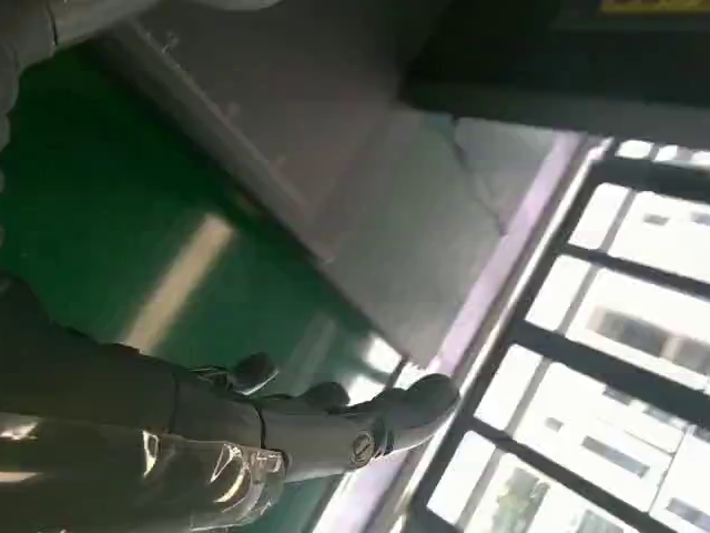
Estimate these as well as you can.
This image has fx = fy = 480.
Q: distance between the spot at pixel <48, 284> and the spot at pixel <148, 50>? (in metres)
0.134 m

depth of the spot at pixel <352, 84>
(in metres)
0.323 m

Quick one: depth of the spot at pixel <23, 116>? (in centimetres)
21.5 cm

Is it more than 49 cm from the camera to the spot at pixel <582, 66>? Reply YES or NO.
NO

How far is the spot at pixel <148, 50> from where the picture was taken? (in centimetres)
21.6 cm

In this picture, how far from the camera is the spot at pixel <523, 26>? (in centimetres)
32.8 cm

